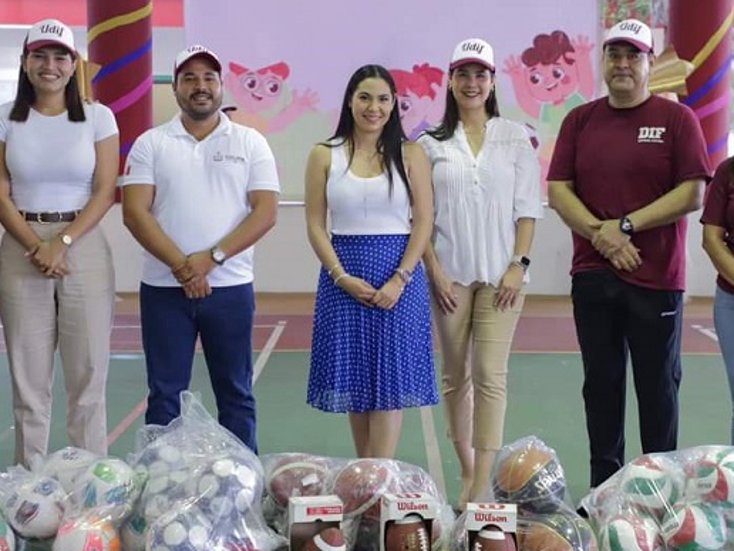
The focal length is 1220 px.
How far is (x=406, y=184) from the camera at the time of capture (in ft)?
16.0

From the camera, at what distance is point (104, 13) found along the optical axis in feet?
37.3

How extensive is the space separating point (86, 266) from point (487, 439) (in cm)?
181

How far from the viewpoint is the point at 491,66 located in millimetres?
5108

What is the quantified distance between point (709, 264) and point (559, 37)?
2.69m

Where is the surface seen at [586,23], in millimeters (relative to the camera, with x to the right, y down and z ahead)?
(2081, -2384, 11516)

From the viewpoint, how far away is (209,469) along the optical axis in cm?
436

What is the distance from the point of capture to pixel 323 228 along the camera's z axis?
193 inches

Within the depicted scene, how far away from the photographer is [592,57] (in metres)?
11.5

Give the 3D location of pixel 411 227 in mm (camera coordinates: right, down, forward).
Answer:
(182, -196, 4936)

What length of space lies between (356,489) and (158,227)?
53.3 inches

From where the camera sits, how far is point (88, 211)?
16.3ft

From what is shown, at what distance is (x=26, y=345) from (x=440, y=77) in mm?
7199

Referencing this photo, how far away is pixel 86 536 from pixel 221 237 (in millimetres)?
1322

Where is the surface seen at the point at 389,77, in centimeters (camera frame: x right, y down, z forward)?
(9, -80, 492)

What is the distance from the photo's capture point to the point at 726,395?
7701 millimetres

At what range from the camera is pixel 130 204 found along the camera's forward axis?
497 centimetres

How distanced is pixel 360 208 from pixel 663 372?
1409 millimetres
